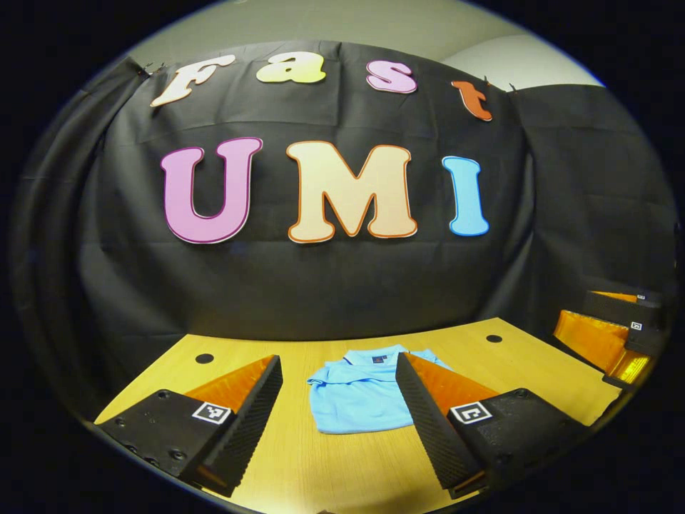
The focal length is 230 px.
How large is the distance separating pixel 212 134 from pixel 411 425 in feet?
2.857

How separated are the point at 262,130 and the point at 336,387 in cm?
71.2

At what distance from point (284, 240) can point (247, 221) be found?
106mm

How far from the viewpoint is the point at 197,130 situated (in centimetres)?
46.5

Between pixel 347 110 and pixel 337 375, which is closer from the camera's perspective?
pixel 337 375

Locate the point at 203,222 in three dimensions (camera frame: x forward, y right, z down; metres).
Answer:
(0.489, -0.346, -0.100)

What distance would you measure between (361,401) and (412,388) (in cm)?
30.8

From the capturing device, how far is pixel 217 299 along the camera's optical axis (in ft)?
1.750

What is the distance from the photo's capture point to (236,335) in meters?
0.564

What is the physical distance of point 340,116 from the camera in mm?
541

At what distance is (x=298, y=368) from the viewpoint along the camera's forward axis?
44.7cm

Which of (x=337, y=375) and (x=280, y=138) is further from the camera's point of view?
(x=280, y=138)

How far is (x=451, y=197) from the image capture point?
59.5 cm

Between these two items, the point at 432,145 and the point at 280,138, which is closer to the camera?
the point at 280,138

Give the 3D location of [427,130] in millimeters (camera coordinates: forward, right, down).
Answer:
(575, 265, -447)

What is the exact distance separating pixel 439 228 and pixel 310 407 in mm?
582

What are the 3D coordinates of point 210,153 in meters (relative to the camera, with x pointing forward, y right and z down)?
(0.477, -0.351, -0.318)

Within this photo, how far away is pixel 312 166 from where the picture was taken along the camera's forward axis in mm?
524

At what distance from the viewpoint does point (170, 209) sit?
1.544 feet

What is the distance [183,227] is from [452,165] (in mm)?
785

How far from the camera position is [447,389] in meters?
0.084
